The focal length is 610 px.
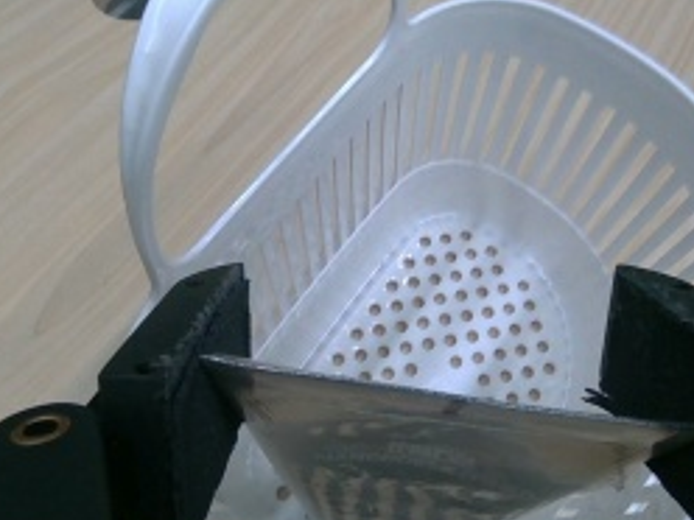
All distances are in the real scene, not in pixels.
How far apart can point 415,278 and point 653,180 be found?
94mm

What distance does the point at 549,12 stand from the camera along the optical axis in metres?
0.164

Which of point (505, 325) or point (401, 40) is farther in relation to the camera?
point (505, 325)

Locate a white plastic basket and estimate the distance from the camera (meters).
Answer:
(678, 211), 0.164 meters

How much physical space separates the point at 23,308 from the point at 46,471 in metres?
0.196

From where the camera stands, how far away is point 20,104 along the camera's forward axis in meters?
0.278

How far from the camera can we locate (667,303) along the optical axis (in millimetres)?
85

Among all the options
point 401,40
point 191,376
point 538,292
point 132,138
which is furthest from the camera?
point 538,292

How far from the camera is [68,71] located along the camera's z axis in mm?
287

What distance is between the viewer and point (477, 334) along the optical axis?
226 millimetres

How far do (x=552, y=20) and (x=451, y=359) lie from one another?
0.391ft

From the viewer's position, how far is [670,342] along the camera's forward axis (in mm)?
83

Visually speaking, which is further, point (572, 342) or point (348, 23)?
point (348, 23)

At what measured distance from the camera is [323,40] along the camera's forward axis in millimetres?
297

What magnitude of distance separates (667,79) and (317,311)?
129 millimetres

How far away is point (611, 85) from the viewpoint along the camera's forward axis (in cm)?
16.8

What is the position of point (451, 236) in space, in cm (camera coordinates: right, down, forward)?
(4.3, -1.0, 24.4)

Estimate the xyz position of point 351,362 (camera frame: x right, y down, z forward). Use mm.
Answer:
(2, 37, 221)
